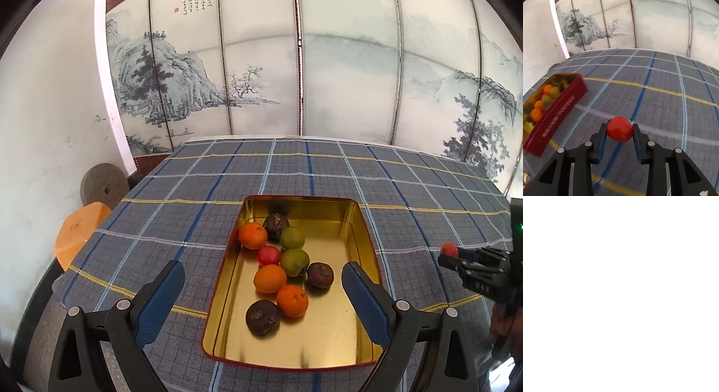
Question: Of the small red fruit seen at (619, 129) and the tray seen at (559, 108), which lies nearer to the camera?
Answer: small red fruit

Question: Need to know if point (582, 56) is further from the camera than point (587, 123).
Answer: yes

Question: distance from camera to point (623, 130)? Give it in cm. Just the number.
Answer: 10.0

